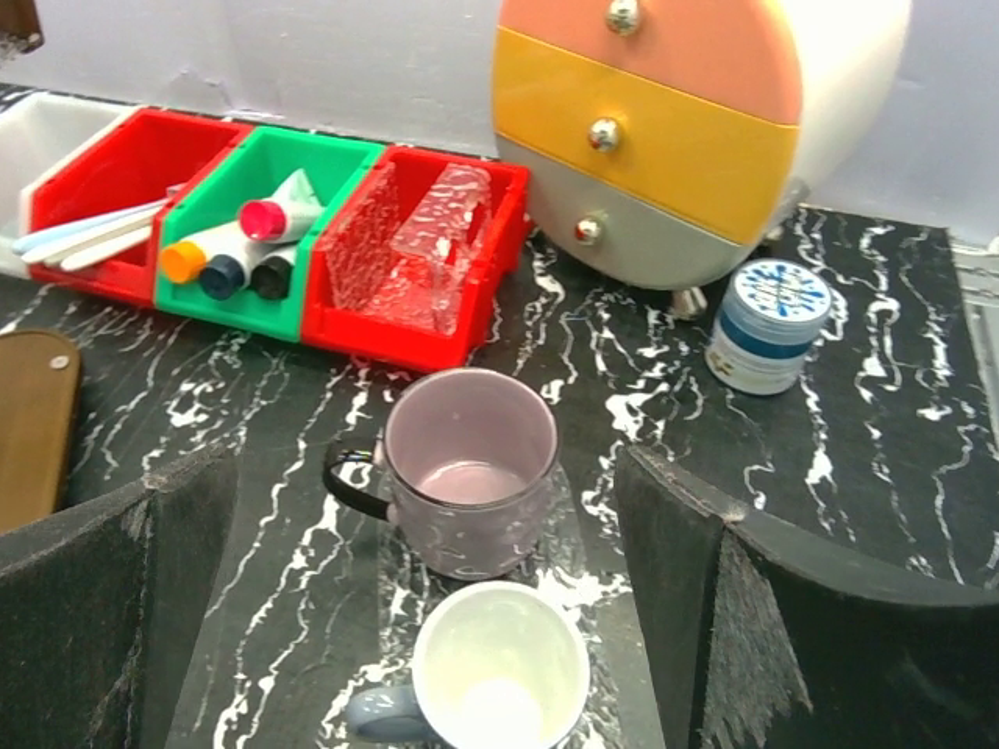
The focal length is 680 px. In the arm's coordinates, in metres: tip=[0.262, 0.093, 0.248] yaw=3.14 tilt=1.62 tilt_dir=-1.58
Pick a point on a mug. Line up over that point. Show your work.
Mug: pixel (462, 453)
Where the gripper would land: (454, 697)
Gap right in the image ≈ 0.005 m
Gap up in the image ≈ 0.160 m
Image right, in the arm's axes = (cos(yaw), sin(yaw)) = (cos(3.14), sin(3.14)) = (-1.000, 0.002)
Image up, in the arm's axes = (-sin(yaw), cos(yaw)) = (-0.002, -1.000)
Move = gap right · image right + gap up · image up = 0.005 · (-1.000, 0.002) + 0.160 · (-0.002, -1.000) = (-0.005, -0.160) m
New position = tip + move = (0.262, 0.093) + (-0.005, -0.160) = (0.257, -0.067) m
Distance to move = √((-0.005)² + (-0.160)²) = 0.160 m
Lined up before moving (within 0.02 m)? 0.160 ≥ 0.02, so no
